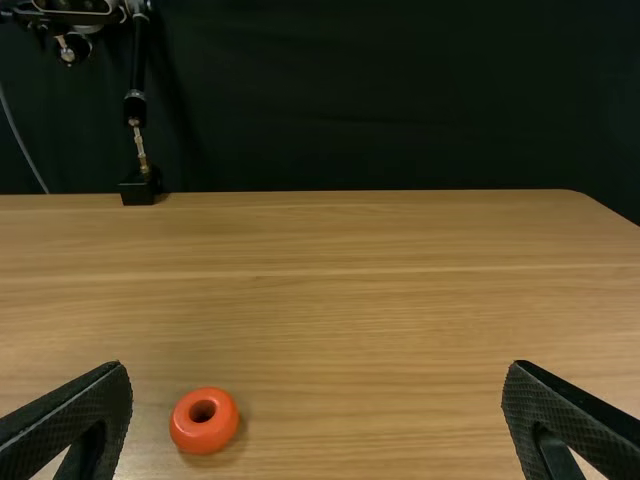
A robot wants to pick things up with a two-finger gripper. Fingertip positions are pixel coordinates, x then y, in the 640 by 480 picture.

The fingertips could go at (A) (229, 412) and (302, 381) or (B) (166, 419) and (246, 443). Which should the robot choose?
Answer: B

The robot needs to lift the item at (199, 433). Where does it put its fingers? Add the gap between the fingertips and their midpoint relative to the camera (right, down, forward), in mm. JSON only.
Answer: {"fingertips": [[155, 446], [253, 411]], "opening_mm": 65, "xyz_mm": [-71, 124, 256]}

